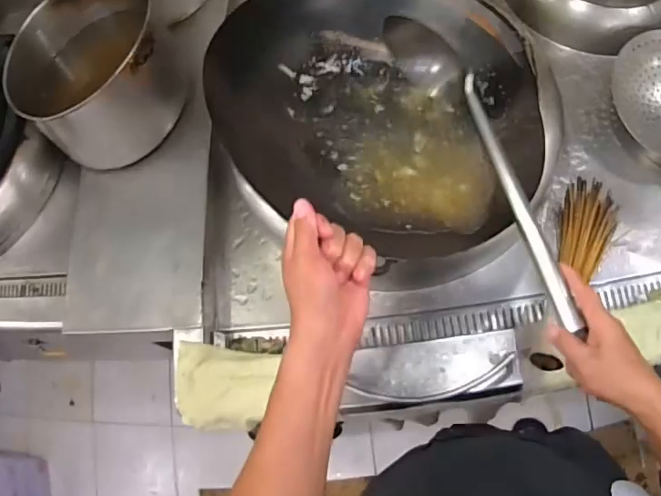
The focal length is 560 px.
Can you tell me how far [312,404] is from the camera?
1.524 feet

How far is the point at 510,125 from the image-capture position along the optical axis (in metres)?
0.729

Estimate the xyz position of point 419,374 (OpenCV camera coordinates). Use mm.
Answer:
(119, 178, 763)

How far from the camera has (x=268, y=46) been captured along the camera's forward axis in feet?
2.439

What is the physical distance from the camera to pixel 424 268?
35.07 inches

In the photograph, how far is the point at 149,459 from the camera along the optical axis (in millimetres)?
1698

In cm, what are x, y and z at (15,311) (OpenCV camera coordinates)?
(-60.8, 14.1, 94.7)

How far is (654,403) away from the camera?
424 millimetres

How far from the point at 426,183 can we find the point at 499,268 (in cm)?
24.3

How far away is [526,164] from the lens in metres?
0.675

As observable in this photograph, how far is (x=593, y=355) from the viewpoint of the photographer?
0.459 meters

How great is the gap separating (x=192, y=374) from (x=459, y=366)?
393 millimetres

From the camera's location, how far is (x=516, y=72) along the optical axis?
0.742m

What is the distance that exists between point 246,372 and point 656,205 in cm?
71.6

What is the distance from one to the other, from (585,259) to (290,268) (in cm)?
45.6

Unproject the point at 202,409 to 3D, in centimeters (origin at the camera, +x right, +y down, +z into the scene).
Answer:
(-19.8, 24.2, 80.2)
